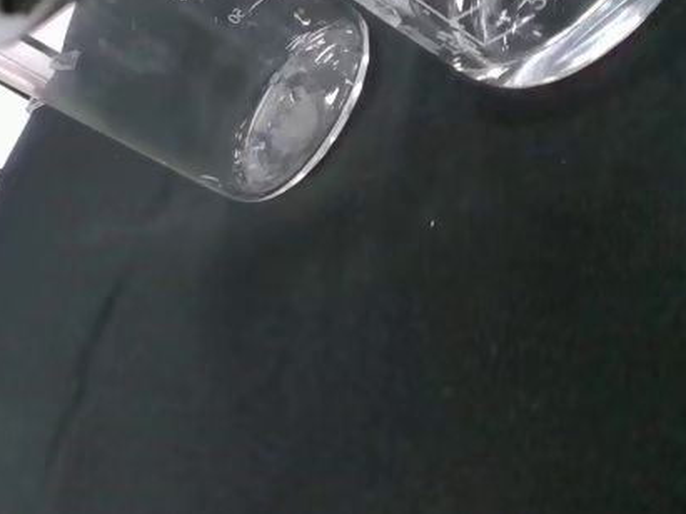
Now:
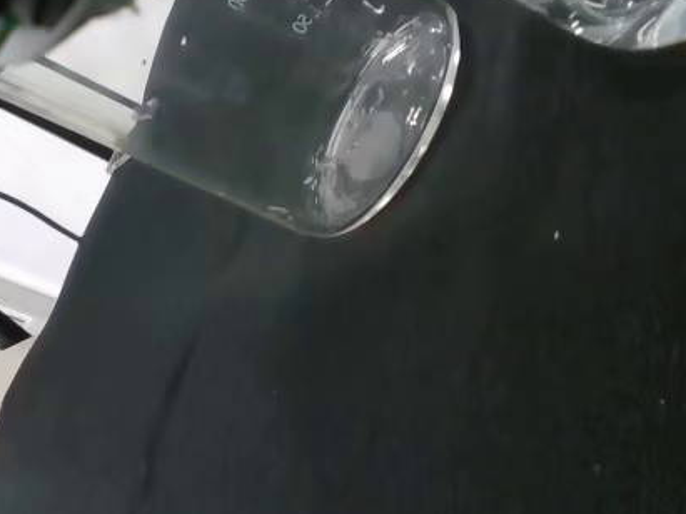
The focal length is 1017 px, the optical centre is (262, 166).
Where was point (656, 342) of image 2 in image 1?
[494, 307]
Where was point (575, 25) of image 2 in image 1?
[458, 65]
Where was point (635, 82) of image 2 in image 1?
[498, 112]
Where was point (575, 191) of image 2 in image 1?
[448, 189]
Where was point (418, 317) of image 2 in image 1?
[322, 275]
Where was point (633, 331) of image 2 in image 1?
[479, 298]
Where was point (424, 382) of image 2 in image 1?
[325, 326]
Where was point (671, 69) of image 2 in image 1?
[524, 106]
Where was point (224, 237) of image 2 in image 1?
[151, 190]
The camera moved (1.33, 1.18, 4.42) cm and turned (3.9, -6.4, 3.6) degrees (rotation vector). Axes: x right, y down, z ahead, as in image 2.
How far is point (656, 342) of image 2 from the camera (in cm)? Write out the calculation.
Same point in image 1: (494, 307)
Lens distortion: small
Corrected for the turn = (494, 307) rotated by (-3.9, 6.4, -3.6) degrees = (632, 365)
Shift in x = 632 - 656 = -24 px
Pixels from centre = 632 - 262 = 370 px
Depth = (focal length · move right - pixels from centre · move ahead) / shift = (1017 · 1.33 - 370 · 4.42) / (-24) = (1352.61 - 1635.4) / (-24) = -282.79 / (-24) = 11.8 cm
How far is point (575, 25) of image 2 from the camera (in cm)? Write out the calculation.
Same point in image 1: (458, 65)
Lens distortion: small
Corrected for the turn = (458, 65) rotated by (-3.9, 6.4, -3.6) degrees = (573, 117)
Shift in y = 117 - 25 = 92 px
Pixels from centre = 117 - 166 = -49 px
Depth = (focal length · move down - pixels from centre · move ahead) / shift = (1017 · 1.18 - (-49) · 4.42) / 92 = (1200.06 - (-216.58)) / 92 = 1416.64 / 92 = 15.4 cm
